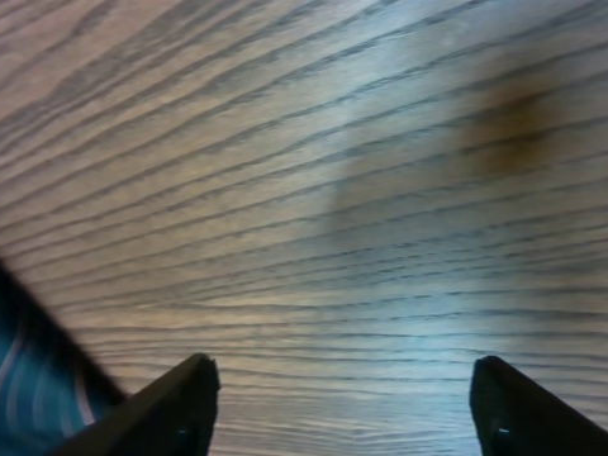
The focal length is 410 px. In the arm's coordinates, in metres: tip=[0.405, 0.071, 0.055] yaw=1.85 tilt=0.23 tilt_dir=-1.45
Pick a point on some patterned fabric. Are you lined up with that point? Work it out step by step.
Patterned fabric: at (19, 400)
Going straight down, the gripper lands at: (382, 259)
Error right in the picture: about -0.195 m
Error up in the picture: about -0.107 m
Picture right, in the arm's axes = (cos(yaw), sin(yaw)) = (cos(1.85), sin(1.85)) = (-0.276, 0.961)
Picture up, in the arm's axes = (-sin(yaw), cos(yaw)) = (-0.961, -0.276)
Move = error right * picture right + error up * picture up = -0.195 * (-0.276, 0.961) + (-0.107) * (-0.961, -0.276) = (0.157, -0.158) m
New position = tip + move = (0.405, 0.071) + (0.157, -0.158) = (0.562, -0.087) m
Distance to move = sqrt(0.157^2 + (-0.158)^2) = 0.223 m
Lined up (within 0.02 m)? 0.223 >= 0.02, so no
